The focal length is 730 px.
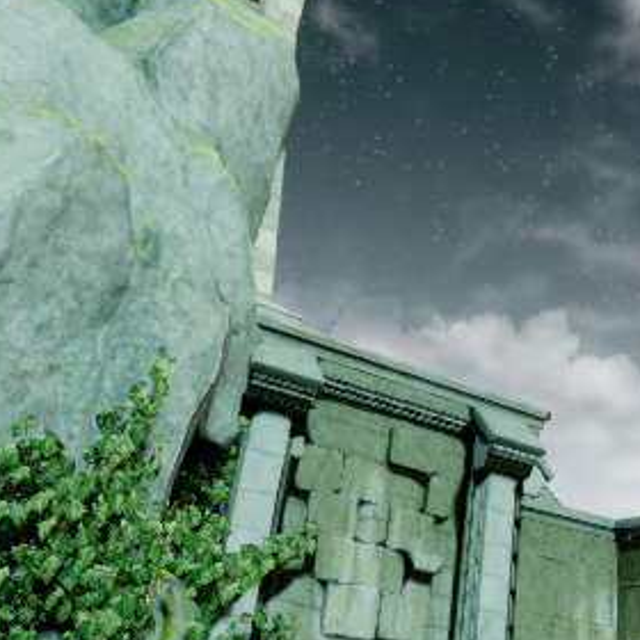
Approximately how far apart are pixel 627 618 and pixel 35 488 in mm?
9024

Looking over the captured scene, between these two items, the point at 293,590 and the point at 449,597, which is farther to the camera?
the point at 449,597

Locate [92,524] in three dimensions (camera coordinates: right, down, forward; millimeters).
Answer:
(-1729, 1642, 6061)

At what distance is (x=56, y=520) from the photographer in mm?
5838

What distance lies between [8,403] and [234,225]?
3.73 m

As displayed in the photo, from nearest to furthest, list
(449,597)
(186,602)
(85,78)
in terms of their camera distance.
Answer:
(186,602) < (85,78) < (449,597)

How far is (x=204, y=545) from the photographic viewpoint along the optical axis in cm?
803

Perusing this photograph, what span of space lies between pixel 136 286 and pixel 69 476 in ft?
6.38

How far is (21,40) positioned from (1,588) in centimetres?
546

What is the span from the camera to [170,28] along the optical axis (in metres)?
9.84

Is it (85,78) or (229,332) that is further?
(85,78)

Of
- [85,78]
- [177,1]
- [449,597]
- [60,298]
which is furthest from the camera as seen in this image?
[177,1]

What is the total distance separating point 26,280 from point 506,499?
6.77 metres

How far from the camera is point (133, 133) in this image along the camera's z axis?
28.5 ft

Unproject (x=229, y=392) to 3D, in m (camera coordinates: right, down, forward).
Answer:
(-0.94, 0.85, 8.49)

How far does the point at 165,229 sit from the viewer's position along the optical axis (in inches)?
331

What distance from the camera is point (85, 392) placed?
6.65 metres

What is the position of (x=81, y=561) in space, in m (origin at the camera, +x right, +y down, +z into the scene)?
(-1.79, 1.90, 5.96)

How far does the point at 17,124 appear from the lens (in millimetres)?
6773

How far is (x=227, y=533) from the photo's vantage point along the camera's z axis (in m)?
8.32

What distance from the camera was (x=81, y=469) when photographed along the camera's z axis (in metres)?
6.50

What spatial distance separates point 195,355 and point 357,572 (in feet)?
12.3

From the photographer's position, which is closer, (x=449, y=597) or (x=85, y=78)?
(x=85, y=78)
